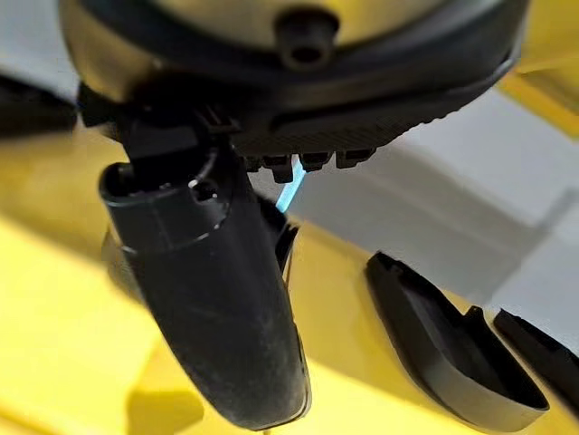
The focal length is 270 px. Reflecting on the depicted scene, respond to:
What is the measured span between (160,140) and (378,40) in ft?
0.141

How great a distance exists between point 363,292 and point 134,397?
11.78 inches

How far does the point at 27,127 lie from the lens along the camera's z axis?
301 millimetres

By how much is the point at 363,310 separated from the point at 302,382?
274mm

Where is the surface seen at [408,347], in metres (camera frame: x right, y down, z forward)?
(0.121, 0.124, 0.278)

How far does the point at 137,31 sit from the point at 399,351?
1.081 ft

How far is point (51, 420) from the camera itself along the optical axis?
0.127 meters

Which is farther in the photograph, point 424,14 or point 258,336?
point 258,336

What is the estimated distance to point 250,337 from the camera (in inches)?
2.59

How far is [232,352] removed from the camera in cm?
6.7

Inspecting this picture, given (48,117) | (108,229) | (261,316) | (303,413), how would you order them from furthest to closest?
(48,117), (108,229), (303,413), (261,316)

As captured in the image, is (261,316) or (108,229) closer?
(261,316)

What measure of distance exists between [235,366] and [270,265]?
2.8cm

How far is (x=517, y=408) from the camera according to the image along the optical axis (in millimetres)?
224

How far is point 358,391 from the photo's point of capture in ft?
0.725

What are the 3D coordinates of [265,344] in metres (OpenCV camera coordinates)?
(-0.006, 0.030, 0.068)

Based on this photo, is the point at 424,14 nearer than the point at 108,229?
Yes

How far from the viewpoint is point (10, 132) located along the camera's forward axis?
0.284 meters

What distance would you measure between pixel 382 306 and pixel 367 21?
35.9cm

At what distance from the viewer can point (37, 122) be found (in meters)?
0.311

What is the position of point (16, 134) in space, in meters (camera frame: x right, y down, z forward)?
(-0.295, -0.099, 0.291)

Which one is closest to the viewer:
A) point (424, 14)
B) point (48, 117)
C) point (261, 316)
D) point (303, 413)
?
point (424, 14)

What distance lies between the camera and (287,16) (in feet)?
0.142
